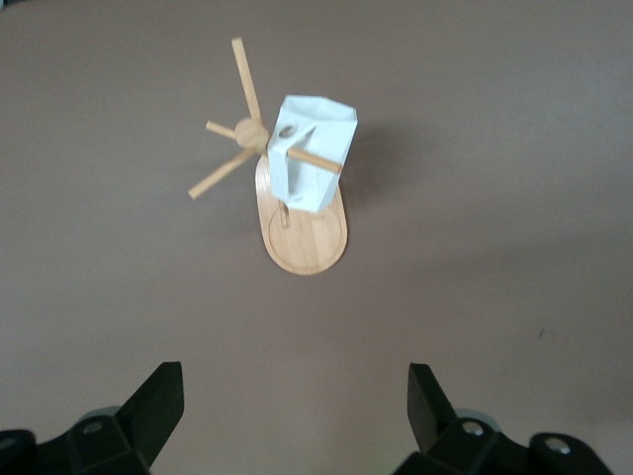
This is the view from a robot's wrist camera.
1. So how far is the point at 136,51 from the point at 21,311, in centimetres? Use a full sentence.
Measured in 3D, the distance from the point at 136,51 to the point at 21,311 is 49.8 cm.
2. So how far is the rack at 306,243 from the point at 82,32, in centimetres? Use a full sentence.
Measured in 3D, the distance from the rack at 306,243 to the point at 82,32 is 49.6 cm.
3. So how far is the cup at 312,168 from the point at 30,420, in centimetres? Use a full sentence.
Measured in 3D, the distance from the cup at 312,168 to the point at 30,420 is 75.4 cm.
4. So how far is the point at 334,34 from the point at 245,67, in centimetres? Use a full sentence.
Measured in 3D, the distance from the point at 334,34 to the point at 245,67 is 29.9 cm.
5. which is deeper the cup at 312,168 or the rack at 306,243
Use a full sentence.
Of the two, the cup at 312,168 and the rack at 306,243, the farther is the rack.
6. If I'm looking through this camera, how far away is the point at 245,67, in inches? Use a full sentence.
Along the camera's viewing axis, the point at 245,67 is 13.9 in out.
